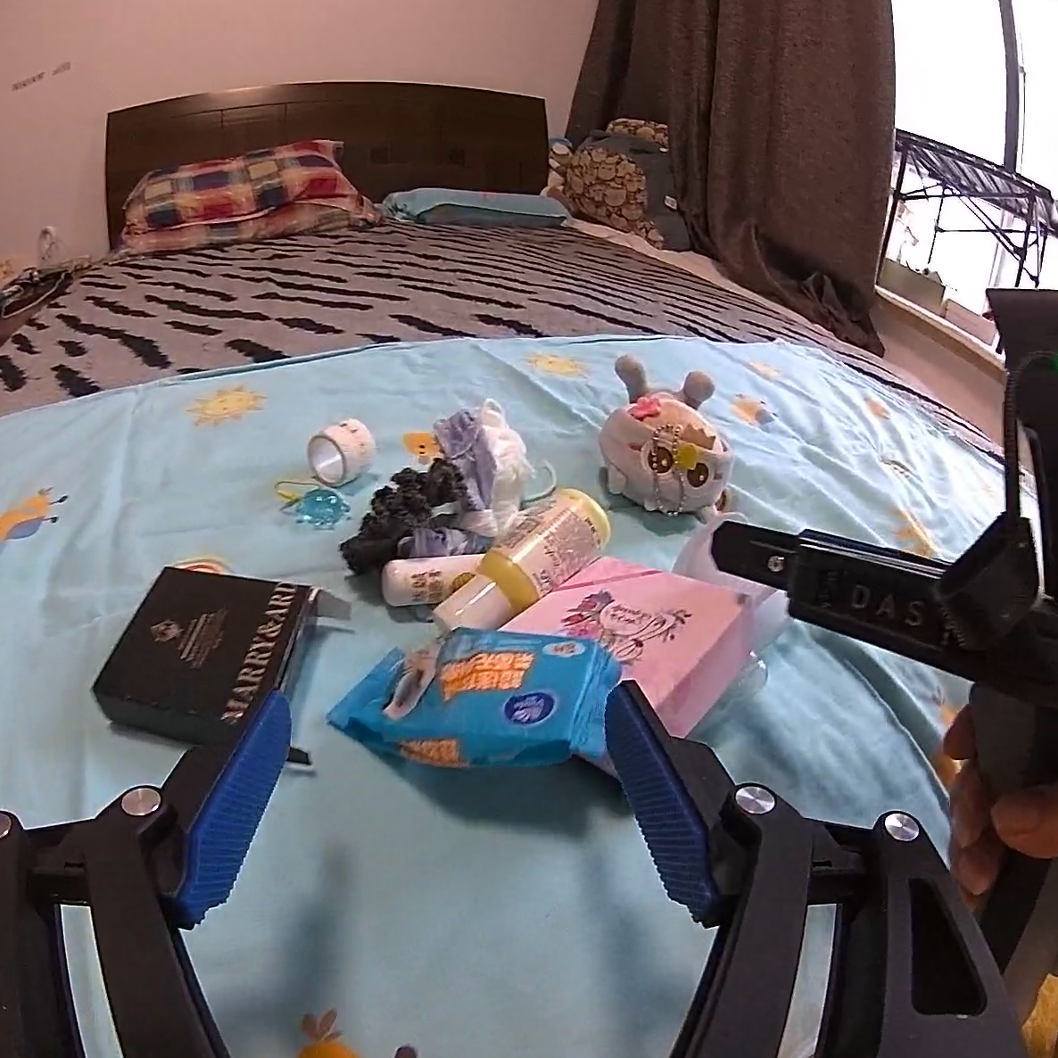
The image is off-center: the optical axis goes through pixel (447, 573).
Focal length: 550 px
Write the position of the small white bottle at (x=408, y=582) relative to the camera as x, y, z, in mm, using the axes x right, y down, z forward. -> [-18, 13, 223]
Please provide the camera-relative position of the blue wet-wipe pack as an (x, y, z) triple in mm, using the convention x right, y down, z forward. -> [7, 42, 153]
x, y, z in mm of the white cup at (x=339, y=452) relative to the camera (x right, y down, z forward)? -> [-62, -54, 294]
